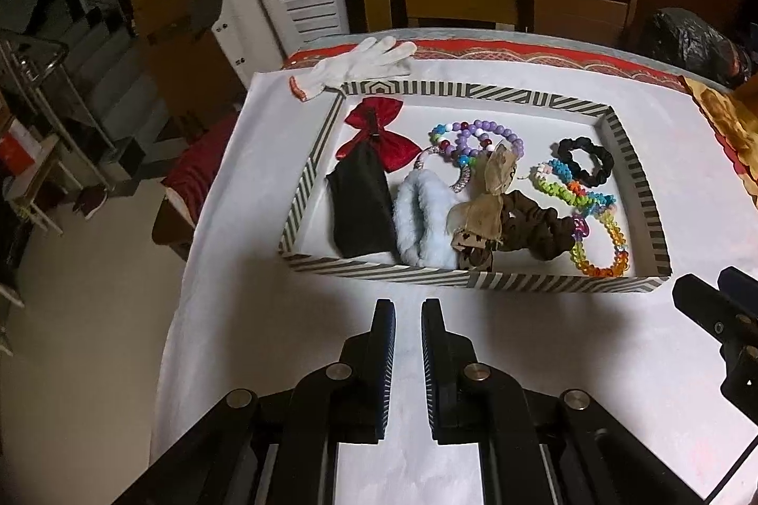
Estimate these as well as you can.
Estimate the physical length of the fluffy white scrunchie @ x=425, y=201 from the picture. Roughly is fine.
It measures roughly 0.07 m.
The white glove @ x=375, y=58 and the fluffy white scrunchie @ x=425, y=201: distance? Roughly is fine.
Roughly 0.31 m in a straight line.
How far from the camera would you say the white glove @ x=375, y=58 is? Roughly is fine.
The camera is 0.43 m from the white glove @ x=375, y=58.
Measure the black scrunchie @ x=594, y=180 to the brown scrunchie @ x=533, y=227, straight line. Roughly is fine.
I'd say 0.11 m.
